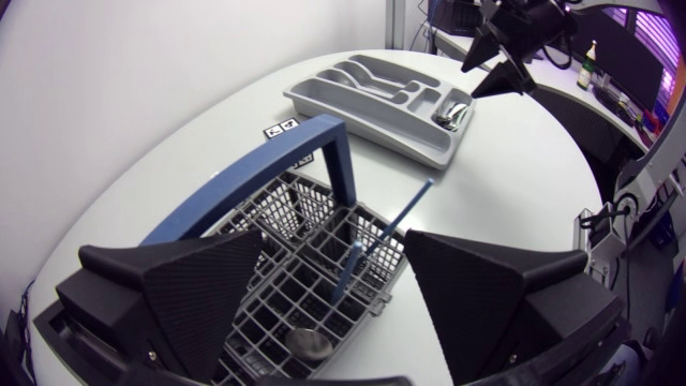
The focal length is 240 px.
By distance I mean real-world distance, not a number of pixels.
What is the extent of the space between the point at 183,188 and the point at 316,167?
0.259m

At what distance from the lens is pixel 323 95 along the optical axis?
53.6cm

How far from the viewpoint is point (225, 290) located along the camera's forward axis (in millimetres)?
71

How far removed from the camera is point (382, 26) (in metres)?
1.080

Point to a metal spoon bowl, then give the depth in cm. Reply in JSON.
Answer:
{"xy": [309, 343], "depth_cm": 11.4}

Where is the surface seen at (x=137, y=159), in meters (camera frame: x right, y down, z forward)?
(-0.516, -0.041, 0.491)

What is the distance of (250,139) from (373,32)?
0.938m

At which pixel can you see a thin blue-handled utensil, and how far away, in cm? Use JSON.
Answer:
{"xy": [404, 213], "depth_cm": 16.3}

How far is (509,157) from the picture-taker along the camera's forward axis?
0.392 metres

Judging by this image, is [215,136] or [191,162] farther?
[215,136]

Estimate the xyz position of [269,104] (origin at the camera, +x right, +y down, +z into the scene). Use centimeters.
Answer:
(-15.7, -17.4, 57.1)

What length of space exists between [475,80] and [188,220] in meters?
0.794

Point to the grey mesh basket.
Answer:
(272, 311)

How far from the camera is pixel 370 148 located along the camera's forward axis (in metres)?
0.431

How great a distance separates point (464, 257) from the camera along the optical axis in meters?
0.063

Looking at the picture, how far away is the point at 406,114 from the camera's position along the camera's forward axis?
1.406 ft

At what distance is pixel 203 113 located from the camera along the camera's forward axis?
24.09 inches

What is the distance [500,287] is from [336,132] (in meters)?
0.115

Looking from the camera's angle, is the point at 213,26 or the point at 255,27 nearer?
the point at 213,26

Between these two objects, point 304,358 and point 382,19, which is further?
point 382,19
